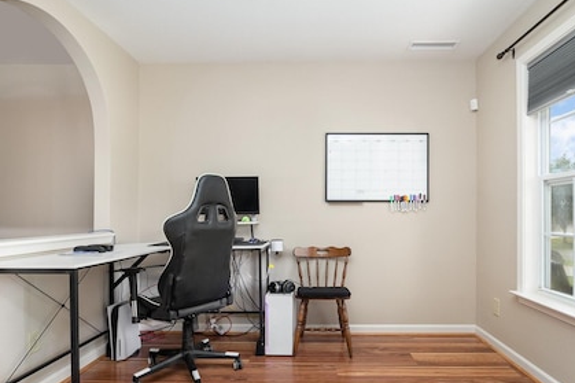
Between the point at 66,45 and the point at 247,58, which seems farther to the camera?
the point at 247,58

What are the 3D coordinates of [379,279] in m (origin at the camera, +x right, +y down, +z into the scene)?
(0.88, 0.83, 3.47)

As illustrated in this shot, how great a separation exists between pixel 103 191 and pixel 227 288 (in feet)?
4.39

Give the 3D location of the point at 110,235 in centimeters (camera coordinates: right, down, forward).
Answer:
(-140, 36, 306)

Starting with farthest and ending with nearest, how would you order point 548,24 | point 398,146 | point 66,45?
point 398,146 > point 66,45 > point 548,24

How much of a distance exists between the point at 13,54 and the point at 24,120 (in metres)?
0.58

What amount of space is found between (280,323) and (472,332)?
6.02 ft

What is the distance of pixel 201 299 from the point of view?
2.48 m

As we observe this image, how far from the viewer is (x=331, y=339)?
3288mm

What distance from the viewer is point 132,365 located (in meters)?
2.82

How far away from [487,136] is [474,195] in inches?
22.6

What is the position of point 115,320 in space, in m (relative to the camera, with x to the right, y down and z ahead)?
(-1.31, 1.00, 2.92)

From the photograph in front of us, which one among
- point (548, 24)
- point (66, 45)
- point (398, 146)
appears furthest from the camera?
point (398, 146)

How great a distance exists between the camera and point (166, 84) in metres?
3.71

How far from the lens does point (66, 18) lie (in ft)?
8.76

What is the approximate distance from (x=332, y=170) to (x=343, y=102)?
661 millimetres

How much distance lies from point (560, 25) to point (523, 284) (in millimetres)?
1722

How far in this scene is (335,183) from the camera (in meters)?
3.55

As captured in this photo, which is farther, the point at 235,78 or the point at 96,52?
the point at 235,78

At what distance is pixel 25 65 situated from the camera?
12.2 feet

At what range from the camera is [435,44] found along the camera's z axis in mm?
3162

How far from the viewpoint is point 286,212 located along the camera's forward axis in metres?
3.58
